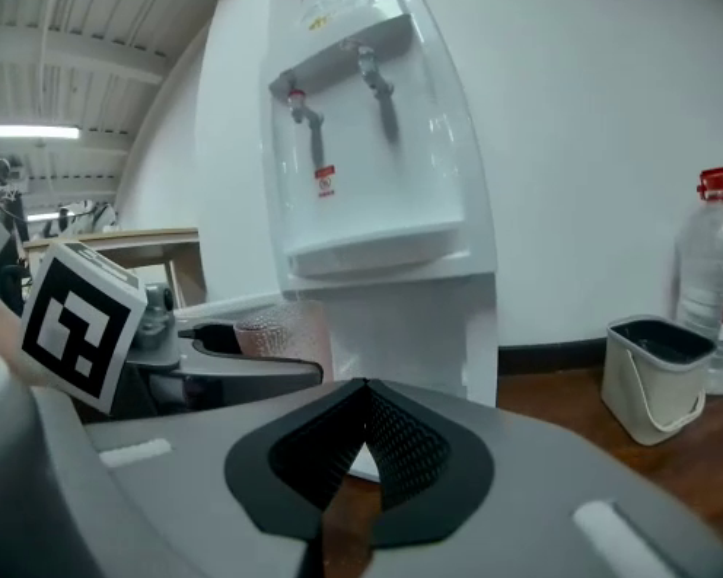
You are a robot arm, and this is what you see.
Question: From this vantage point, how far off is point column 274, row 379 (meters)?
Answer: The depth is 0.129 meters.

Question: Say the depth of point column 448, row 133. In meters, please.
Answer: Its depth is about 0.195 meters.

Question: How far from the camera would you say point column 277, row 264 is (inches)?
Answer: It's 13.0 inches away.

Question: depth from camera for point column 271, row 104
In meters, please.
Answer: It's roughly 0.279 meters from the lens.

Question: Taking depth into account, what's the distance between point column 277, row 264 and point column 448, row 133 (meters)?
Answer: Just about 0.292 meters.

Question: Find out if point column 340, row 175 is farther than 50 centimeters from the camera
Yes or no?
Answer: no

